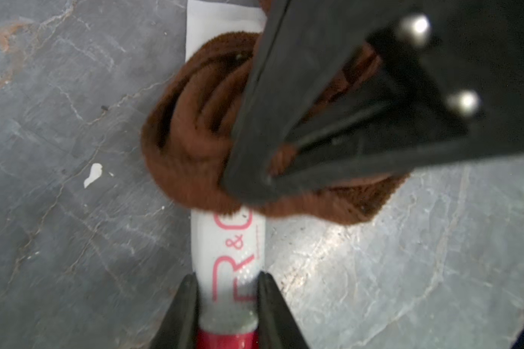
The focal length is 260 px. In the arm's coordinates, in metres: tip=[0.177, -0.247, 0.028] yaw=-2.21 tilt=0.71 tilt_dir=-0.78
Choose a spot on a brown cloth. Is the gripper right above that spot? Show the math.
Brown cloth: pixel (187, 142)
Where the gripper would land: (226, 284)
Error right in the picture ≈ -0.016 m
Error up in the picture ≈ 0.047 m
Picture right, in the arm's axes = (cos(yaw), sin(yaw)) = (cos(-2.21), sin(-2.21)) = (-0.597, -0.803)
Picture up, in the arm's axes = (-sin(yaw), cos(yaw)) = (0.803, -0.597)
Move = error right × picture right + error up × picture up = -0.016 × (-0.597, -0.803) + 0.047 × (0.803, -0.597) = (0.047, -0.015) m
Target = tip + move = (0.177, -0.247) + (0.047, -0.015) = (0.224, -0.262) m
Distance to move = √(0.047² + (-0.015)²) = 0.049 m
Lined up (within 0.02 m)? 0.049 ≥ 0.02, so no
